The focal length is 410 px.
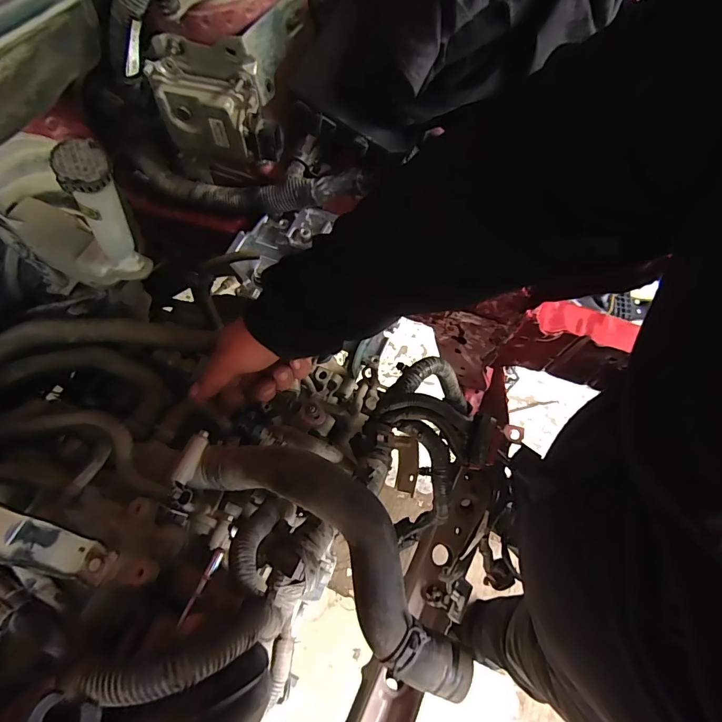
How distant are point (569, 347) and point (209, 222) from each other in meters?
0.569

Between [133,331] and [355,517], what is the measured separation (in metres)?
0.303

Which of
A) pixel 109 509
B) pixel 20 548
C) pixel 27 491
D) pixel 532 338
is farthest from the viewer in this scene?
pixel 532 338

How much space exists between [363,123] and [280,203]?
159mm

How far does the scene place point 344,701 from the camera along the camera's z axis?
110.6 cm

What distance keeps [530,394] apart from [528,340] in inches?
36.29

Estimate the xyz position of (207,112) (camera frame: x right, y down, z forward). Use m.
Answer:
(-0.187, -0.301, 0.501)

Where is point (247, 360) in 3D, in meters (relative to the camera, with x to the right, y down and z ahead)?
(-0.109, 0.000, 0.396)

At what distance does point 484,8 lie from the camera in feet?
1.220

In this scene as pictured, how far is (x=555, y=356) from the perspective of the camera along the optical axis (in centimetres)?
62.2

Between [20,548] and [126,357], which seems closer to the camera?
[20,548]

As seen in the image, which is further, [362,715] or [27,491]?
[362,715]

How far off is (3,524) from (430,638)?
0.291 metres

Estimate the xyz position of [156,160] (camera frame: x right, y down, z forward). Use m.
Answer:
(-0.311, -0.304, 0.628)

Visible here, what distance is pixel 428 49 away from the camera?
1.266 ft

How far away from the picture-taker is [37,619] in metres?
0.258

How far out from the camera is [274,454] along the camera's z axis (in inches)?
14.72

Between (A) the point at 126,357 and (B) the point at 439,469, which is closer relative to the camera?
(A) the point at 126,357

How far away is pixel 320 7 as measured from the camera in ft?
1.646

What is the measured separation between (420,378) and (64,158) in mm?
431

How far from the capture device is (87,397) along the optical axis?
72.2cm

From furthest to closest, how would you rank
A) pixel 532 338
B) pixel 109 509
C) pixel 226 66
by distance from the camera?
pixel 532 338
pixel 226 66
pixel 109 509

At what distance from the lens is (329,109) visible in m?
0.497
